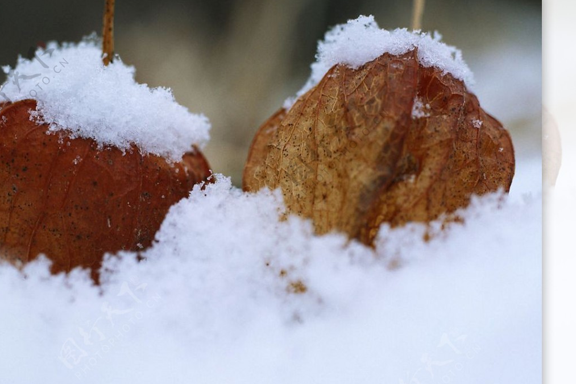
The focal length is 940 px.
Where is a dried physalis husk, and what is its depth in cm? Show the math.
Position in the image: (381, 148)
Edge pixels: (246, 162), (508, 136)
Apparent size = √((508 − 246)² + (162 − 136)²) = 263 px
True size ≈ 4.4 cm
Distance from the camera = focal length × true size / apparent size = 940 × 4.4 / 263 = 15.7 cm
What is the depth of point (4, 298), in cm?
18.3
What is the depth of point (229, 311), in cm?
17.9
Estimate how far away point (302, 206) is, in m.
0.162
